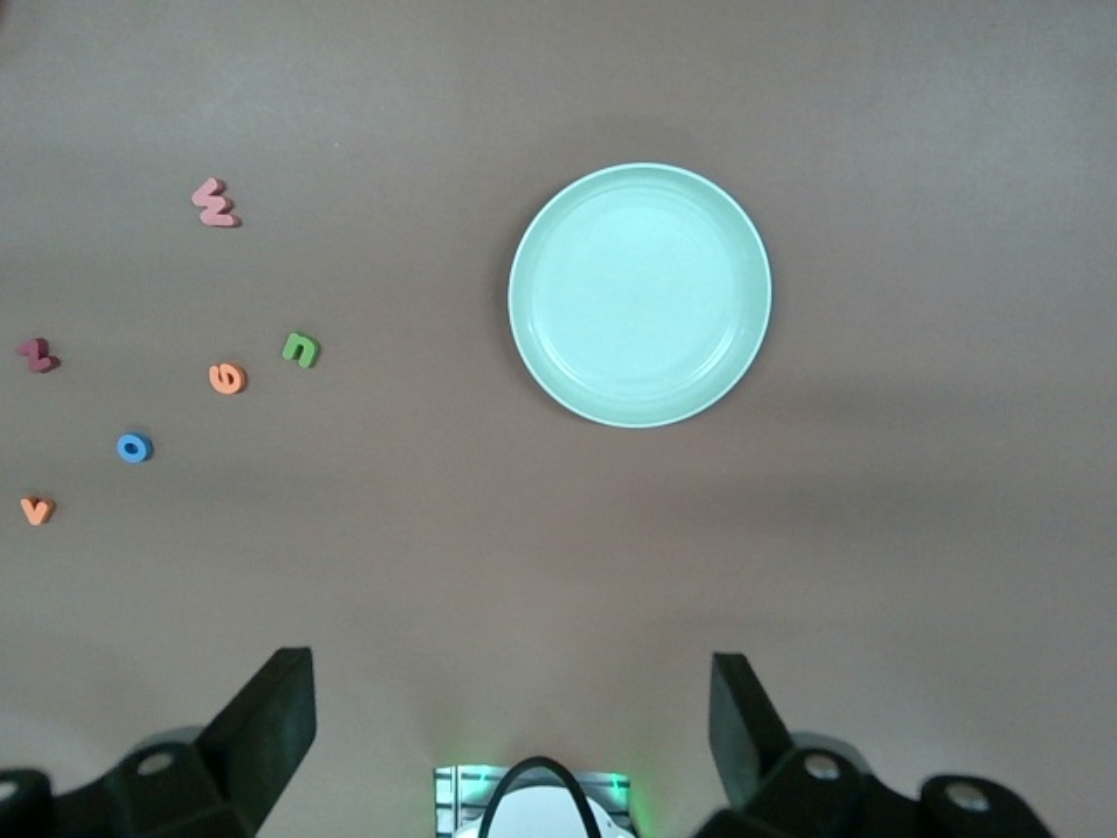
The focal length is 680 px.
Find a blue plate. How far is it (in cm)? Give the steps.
Pixel: (641, 274)
Edges: (508, 295), (770, 295)
Size in the image = 770 - 508 = 262 px
True size ~ 19.8 cm
Depth = focal length * true size / size in the image = 680 * 19.8 / 262 = 51.4 cm
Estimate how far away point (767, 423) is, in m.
0.565
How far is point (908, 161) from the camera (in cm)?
50.3
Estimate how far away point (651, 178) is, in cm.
49.5
